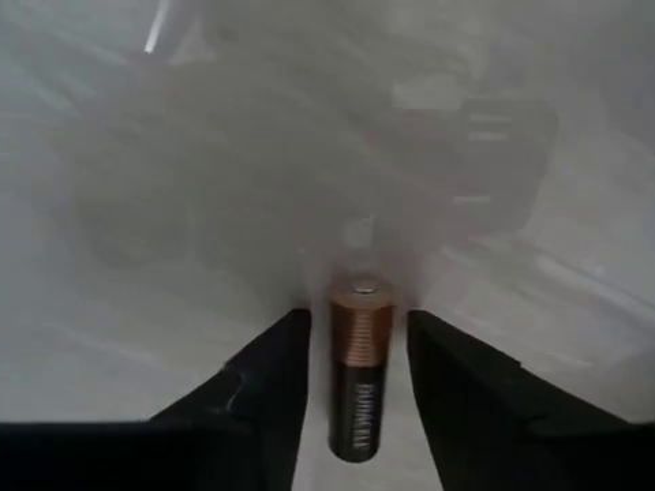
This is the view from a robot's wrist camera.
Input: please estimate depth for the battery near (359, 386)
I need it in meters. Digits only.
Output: 0.10
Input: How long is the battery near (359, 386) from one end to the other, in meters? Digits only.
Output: 0.04
